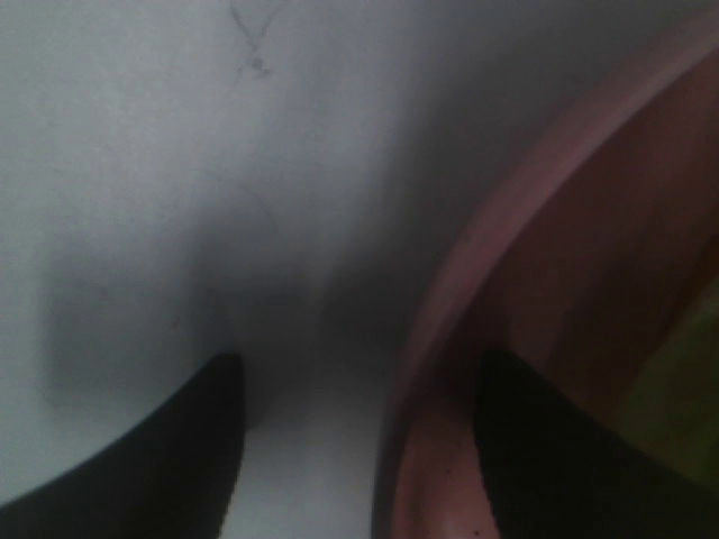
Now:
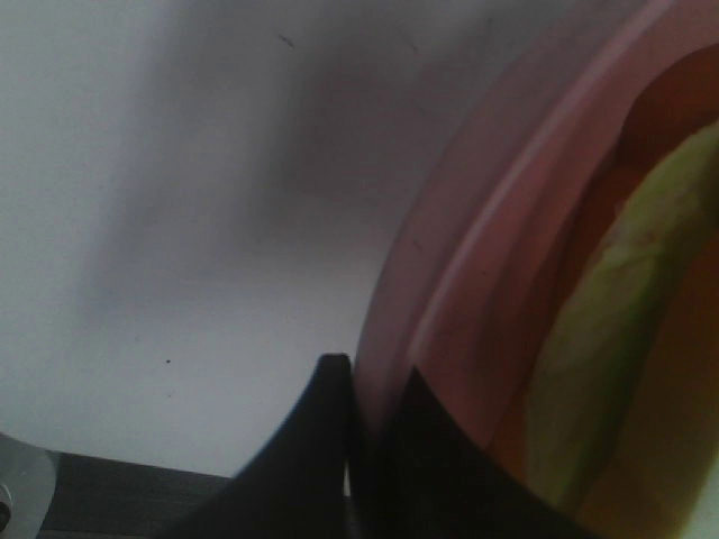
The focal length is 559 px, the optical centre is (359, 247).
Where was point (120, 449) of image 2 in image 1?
out of view
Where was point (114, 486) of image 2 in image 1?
out of view
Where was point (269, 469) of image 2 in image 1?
on the gripper
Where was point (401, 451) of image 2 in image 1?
on the gripper
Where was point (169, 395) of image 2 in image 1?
out of view
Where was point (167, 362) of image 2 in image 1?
out of view
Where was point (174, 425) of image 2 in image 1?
out of view
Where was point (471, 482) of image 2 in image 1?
on the gripper
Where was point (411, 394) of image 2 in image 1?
on the gripper
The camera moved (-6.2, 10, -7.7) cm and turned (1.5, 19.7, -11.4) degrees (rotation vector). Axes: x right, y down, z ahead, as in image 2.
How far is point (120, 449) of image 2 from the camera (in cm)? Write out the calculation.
Same point in image 1: out of view, so can't triangulate
Depth by eye ≈ 20.7 cm
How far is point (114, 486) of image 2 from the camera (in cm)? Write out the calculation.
Same point in image 1: out of view, so can't triangulate
Depth by eye ≈ 21.1 cm
